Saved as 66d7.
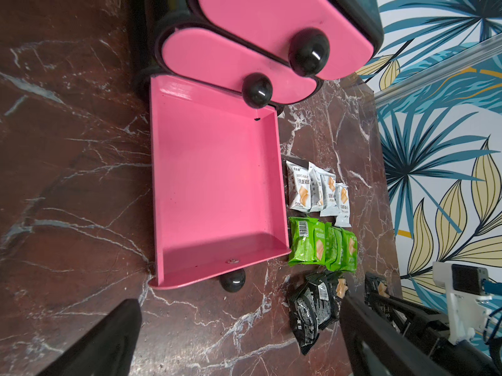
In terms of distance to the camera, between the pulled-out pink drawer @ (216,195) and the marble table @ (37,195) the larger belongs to the pulled-out pink drawer.
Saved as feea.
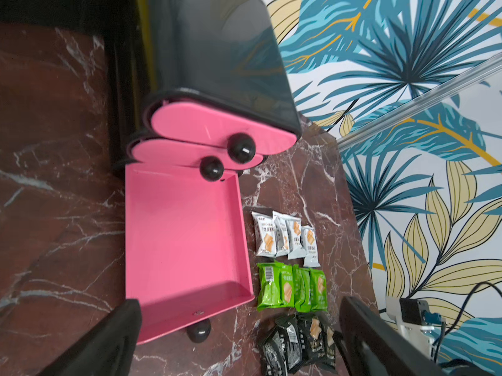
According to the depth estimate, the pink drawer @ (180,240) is 11.5 inches from the camera.
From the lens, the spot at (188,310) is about 10.7 inches away.
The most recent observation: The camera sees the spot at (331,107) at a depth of 28.2 inches.
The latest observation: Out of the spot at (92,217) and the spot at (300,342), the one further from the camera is the spot at (300,342).
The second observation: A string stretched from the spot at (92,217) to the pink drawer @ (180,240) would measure 4.3 inches.
